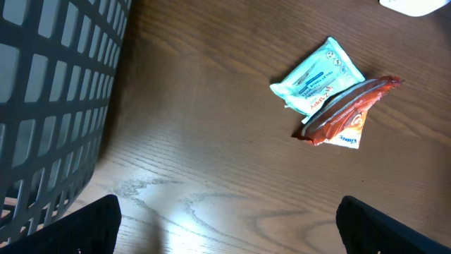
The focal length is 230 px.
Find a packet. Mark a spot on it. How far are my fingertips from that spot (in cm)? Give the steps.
Where the fingertips would meet: pixel (224, 208), depth ≈ 9.5 cm
Packet: pixel (326, 73), depth ≈ 33.8 cm
Ahead = object depth − fingertip depth = 33.8 − 9.5 = 24.3 cm
Right of the fingertips ≈ 14.8 cm
Down from the fingertips ≈ -11.4 cm
Total distance = √(ahead² + right² + down²) = √(24.3² + 14.8² + (-11.4)²) = 30.7 cm
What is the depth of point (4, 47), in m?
0.102
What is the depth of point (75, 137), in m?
0.209
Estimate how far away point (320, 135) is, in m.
0.330
